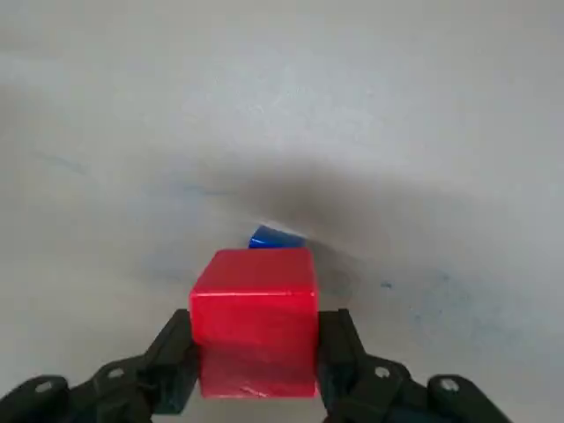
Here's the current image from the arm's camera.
the red wooden cube @ (255,316) maximum length: 6.1 cm
width of the red wooden cube @ (255,316): 4.3 cm
the red wooden cube @ (255,316) range from camera: 11.7 cm
the blue wooden cube @ (271,237) / the red wooden cube @ (255,316) distance: 9.8 cm
